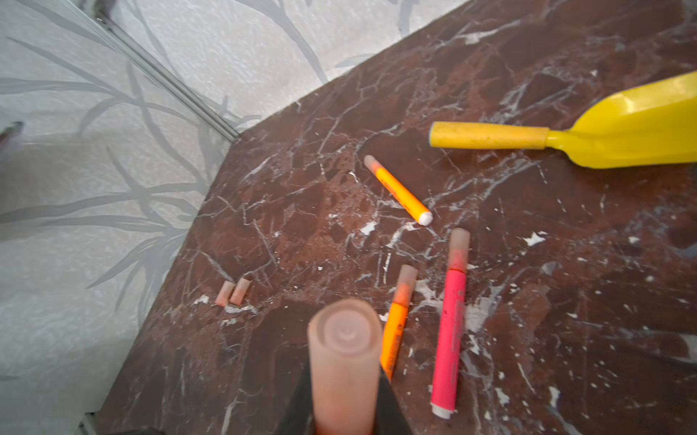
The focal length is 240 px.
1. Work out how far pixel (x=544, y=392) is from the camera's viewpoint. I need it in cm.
15.4 cm.
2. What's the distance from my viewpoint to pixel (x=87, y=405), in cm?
50.9 cm.
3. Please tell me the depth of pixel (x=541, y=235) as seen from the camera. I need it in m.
0.193 m.
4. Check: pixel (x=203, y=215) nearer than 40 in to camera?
Yes.
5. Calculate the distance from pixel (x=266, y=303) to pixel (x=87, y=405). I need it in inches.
20.5 in.
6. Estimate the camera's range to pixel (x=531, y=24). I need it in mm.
294 mm.
